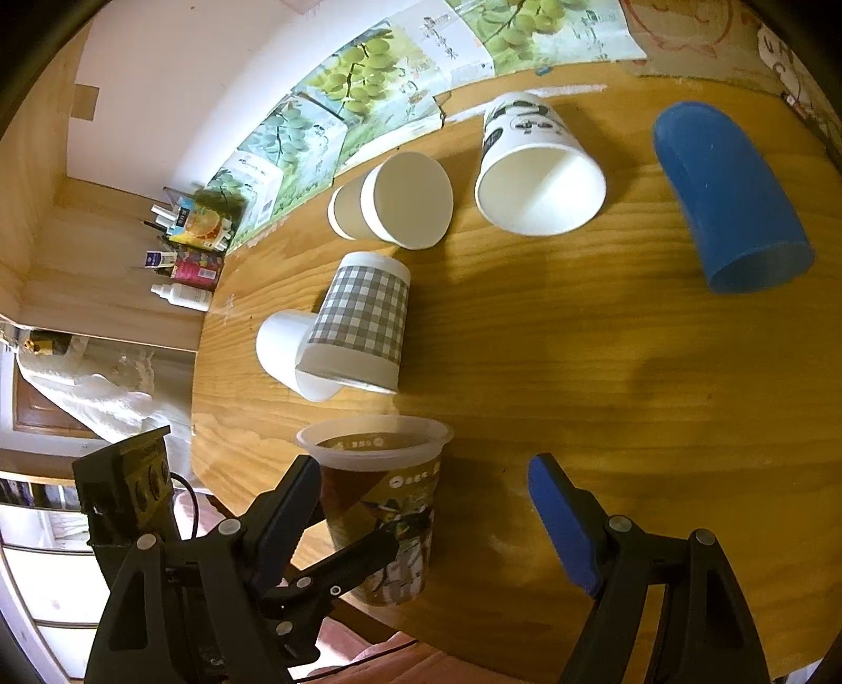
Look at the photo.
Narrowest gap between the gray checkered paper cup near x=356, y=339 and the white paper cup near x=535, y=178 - 2.5 inches
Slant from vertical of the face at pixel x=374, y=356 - 18°
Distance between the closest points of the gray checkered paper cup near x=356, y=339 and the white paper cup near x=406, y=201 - 0.4 inches
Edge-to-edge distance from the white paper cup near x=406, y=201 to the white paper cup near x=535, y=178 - 1.9 inches
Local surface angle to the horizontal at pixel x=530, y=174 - 88°
